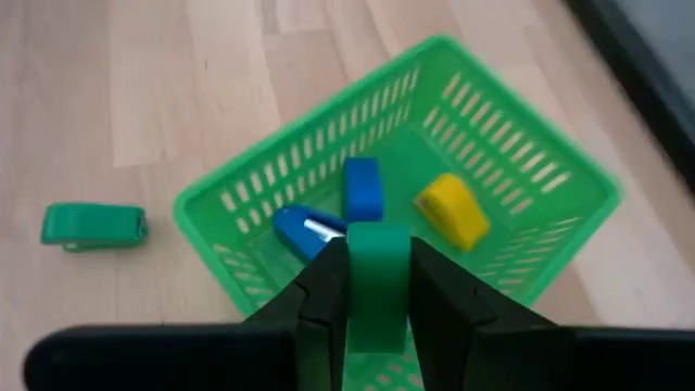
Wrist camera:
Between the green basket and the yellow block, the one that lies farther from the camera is the green basket.
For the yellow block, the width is 1.0 inches.
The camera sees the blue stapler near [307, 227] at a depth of 6.6 inches.
